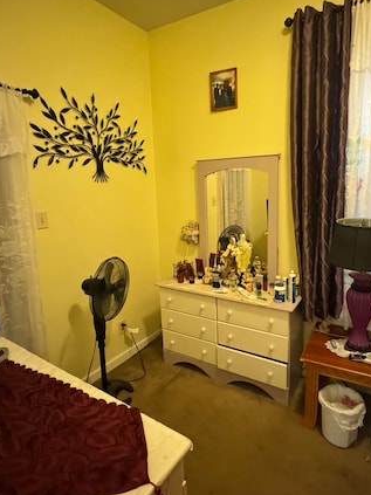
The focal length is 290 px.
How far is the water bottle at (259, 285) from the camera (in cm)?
212.7
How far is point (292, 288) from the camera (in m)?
1.960
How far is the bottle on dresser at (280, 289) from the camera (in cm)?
195.2
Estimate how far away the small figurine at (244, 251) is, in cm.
223.6
